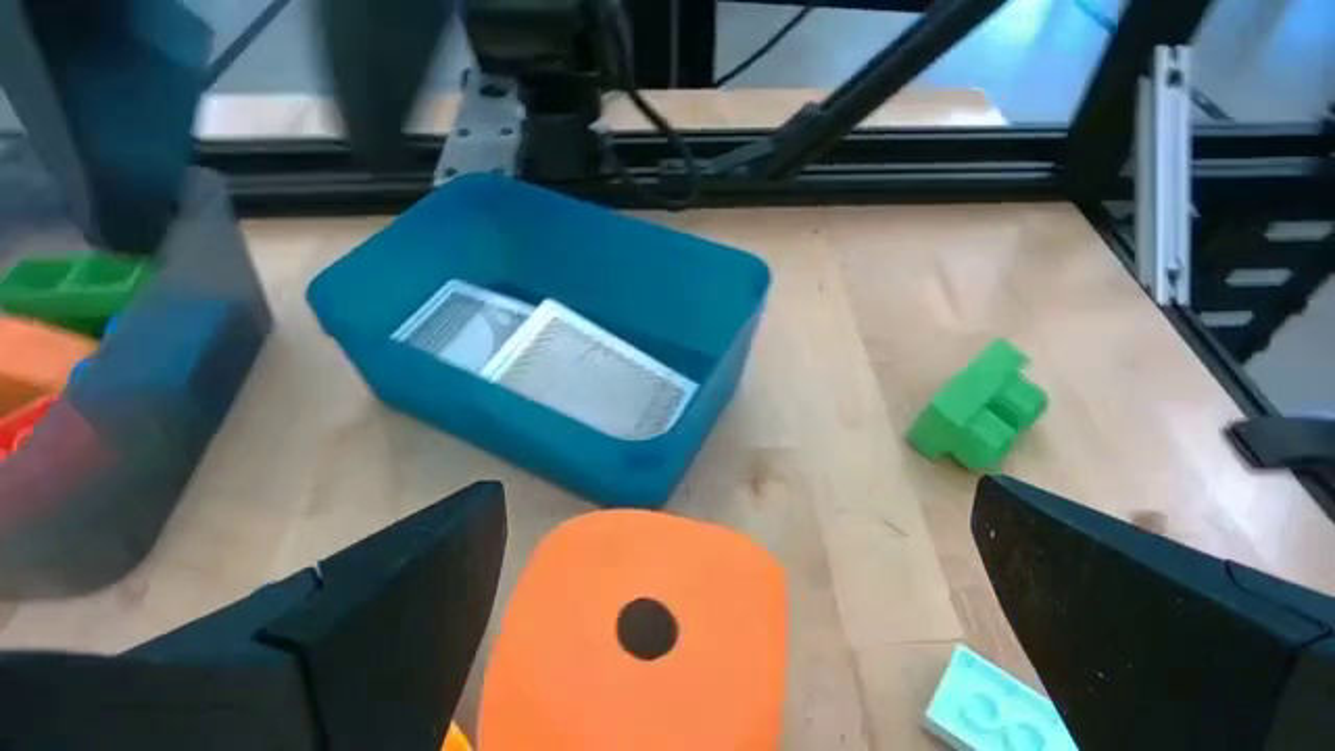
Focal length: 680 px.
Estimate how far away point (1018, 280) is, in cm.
41.6
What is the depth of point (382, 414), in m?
0.338
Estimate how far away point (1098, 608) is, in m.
0.079
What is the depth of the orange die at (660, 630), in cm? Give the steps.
Real span ≈ 8.0 cm
Edges: (499, 630), (785, 630)
Span in pixels = 785 − 499 = 286 px
Depth = focal length × real span / span in pixels = 680 × 8.0 / 286 = 19.0 cm
